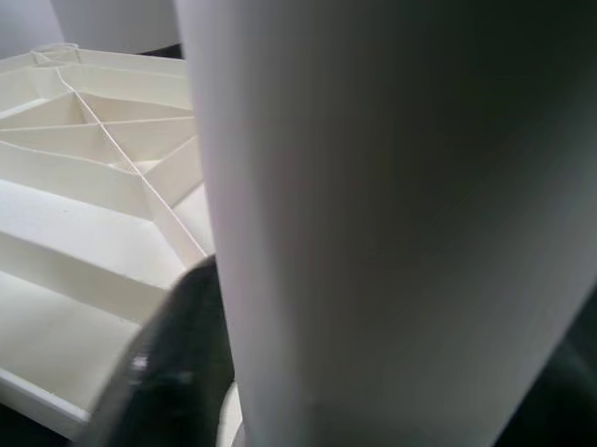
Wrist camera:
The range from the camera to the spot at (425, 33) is thirty-nine millimetres.
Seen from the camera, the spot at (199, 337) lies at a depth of sixty millimetres.
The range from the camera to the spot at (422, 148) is forty-five millimetres.
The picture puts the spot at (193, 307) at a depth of sixty-three millimetres.
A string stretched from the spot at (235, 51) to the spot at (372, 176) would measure twenty-two millimetres.
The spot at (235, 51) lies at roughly forty-seven millimetres from the camera.
